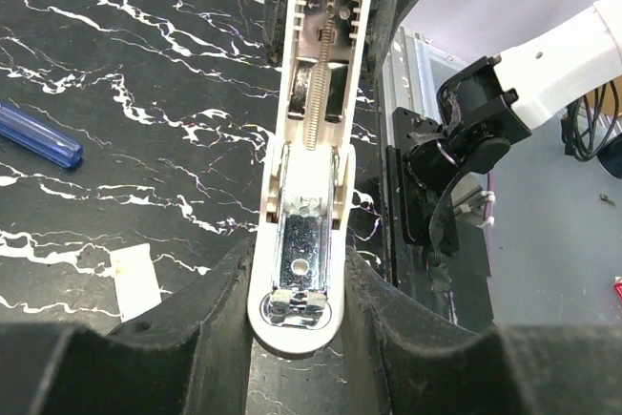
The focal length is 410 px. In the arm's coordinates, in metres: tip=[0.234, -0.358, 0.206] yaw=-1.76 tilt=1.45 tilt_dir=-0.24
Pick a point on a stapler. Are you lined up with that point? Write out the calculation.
Stapler: at (312, 160)
Going straight down, the gripper lands at: (296, 251)
Error right in the picture ≈ -0.009 m (measured parallel to the ground, though from here the point appears right of the landing spot)
Error up in the picture ≈ 0.015 m
Picture right, in the arm's axes = (cos(yaw), sin(yaw)) = (cos(-1.76), sin(-1.76)) = (-0.188, -0.982)
Picture up, in the arm's axes = (-sin(yaw), cos(yaw)) = (0.982, -0.188)
Move = error right × picture right + error up × picture up = -0.009 × (-0.188, -0.982) + 0.015 × (0.982, -0.188) = (0.016, 0.006) m
Target = tip + move = (0.234, -0.358) + (0.016, 0.006) = (0.250, -0.352) m
Length of the move = √(0.016² + 0.006²) = 0.017 m
Lined up (within 0.02 m)? 0.017 < 0.02, so yes
